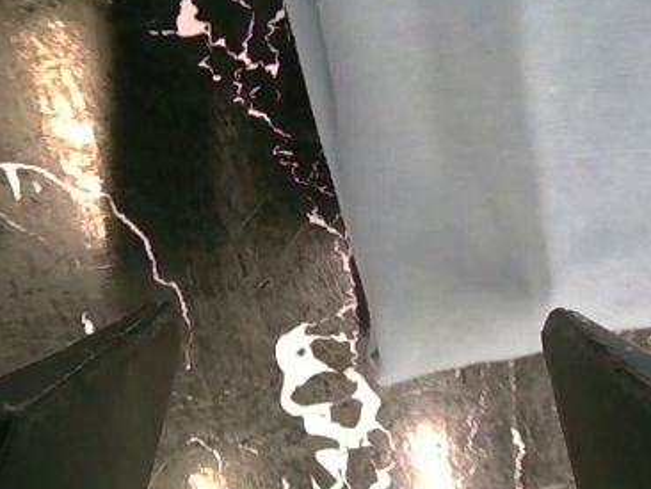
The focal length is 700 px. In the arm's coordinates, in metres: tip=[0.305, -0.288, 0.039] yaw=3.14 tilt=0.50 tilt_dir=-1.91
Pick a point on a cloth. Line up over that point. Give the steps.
Cloth: at (619, 45)
Where the gripper would land: (345, 278)
Error right in the picture ≈ 0.048 m
Error up in the picture ≈ 0.059 m
Picture right, in the arm's axes = (cos(yaw), sin(yaw)) = (cos(3.14), sin(3.14)) = (-1.000, 0.002)
Picture up, in the arm's axes = (-sin(yaw), cos(yaw)) = (-0.002, -1.000)
Move = error right × picture right + error up × picture up = 0.048 × (-1.000, 0.002) + 0.059 × (-0.002, -1.000) = (-0.048, -0.059) m
Target = tip + move = (0.305, -0.288) + (-0.048, -0.059) = (0.257, -0.347) m
Length of the move = √((-0.048)² + (-0.059)²) = 0.076 m
Lined up already (within 0.02 m)? 0.076 ≥ 0.02, so no
